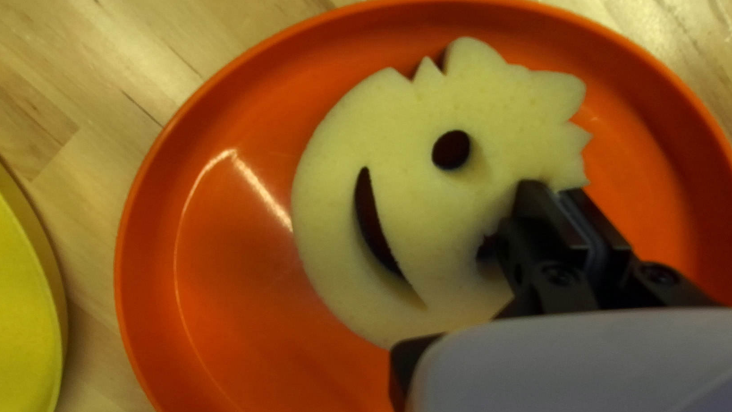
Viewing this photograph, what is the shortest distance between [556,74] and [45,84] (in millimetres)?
186

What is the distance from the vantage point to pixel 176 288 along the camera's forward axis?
209 mm

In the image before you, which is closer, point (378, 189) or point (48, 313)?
point (378, 189)

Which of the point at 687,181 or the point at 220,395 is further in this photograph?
the point at 220,395

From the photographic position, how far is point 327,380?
228mm

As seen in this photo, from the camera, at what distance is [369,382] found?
22.9 centimetres

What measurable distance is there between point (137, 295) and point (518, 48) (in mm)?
176

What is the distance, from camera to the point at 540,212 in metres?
0.135

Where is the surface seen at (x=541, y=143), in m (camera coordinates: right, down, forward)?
(0.056, -0.020, 0.153)

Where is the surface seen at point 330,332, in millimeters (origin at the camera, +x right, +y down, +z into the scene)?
(-17, 59, 219)

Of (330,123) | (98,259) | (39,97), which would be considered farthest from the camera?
(98,259)

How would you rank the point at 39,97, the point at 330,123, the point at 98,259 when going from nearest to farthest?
the point at 330,123
the point at 39,97
the point at 98,259

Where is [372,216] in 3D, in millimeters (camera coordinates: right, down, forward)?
(2, 4, 178)

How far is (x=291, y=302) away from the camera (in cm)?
21.4

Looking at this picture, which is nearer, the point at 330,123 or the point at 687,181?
the point at 330,123

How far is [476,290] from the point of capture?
167 mm

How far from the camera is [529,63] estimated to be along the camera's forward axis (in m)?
0.174

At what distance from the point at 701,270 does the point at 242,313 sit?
0.196m

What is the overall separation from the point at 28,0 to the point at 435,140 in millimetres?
155

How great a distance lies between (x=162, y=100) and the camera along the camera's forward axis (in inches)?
7.29

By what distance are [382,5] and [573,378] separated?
0.120 meters

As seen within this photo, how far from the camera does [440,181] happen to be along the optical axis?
0.519 ft

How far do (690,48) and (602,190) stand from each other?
0.059m
